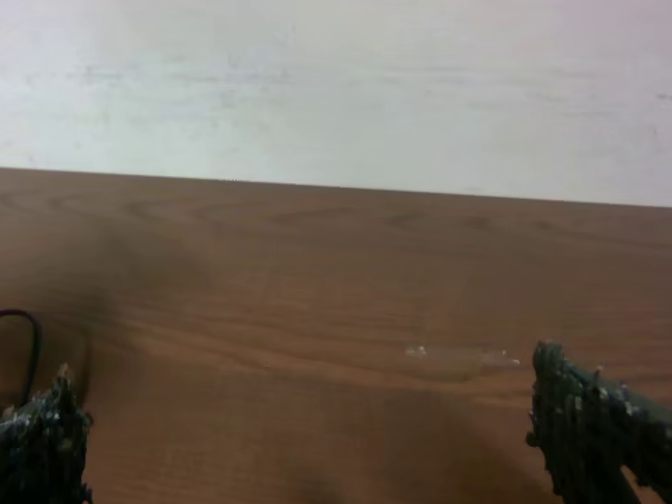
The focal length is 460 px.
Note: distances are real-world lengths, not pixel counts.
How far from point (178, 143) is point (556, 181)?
498 millimetres

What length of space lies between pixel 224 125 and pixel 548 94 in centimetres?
39.6

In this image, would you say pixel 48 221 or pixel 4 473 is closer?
pixel 4 473

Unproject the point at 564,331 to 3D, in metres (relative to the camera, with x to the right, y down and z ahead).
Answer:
(0.184, 0.064, 0.386)

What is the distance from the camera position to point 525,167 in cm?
58.8

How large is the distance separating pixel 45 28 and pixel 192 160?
0.828 ft

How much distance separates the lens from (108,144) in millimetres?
627

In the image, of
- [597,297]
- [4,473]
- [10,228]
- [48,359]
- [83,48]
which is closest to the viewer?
[4,473]

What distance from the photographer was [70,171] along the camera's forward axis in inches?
25.73

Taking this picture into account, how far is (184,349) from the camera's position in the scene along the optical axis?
0.346 metres

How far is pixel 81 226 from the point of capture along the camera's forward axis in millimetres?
509

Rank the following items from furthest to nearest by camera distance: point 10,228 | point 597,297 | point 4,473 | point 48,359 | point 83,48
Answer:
point 83,48
point 10,228
point 597,297
point 48,359
point 4,473

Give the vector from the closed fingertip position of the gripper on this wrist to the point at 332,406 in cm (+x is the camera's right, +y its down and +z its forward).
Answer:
(0.7, 7.0, 21.3)

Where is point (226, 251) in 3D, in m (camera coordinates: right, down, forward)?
(-0.117, -0.001, 0.475)

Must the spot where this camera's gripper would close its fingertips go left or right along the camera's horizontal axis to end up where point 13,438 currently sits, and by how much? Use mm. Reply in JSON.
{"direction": "left", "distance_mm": 45}

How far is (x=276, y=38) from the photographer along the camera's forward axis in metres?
0.540

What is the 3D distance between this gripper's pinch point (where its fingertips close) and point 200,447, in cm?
21.4

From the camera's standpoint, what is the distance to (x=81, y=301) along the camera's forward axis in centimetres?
39.1

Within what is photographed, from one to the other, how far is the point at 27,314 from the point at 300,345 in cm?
24.1

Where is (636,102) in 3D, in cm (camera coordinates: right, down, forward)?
(33.6, -16.8, 54.3)

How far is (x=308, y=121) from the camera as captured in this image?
1.915ft

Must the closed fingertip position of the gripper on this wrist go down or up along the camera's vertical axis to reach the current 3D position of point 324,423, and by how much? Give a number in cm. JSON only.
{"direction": "down", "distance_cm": 7.7}

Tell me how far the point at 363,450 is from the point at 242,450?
0.243 ft

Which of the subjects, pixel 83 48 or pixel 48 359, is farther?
pixel 83 48

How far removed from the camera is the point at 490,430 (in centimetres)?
29.9

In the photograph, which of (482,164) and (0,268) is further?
(482,164)

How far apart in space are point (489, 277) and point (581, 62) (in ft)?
0.911
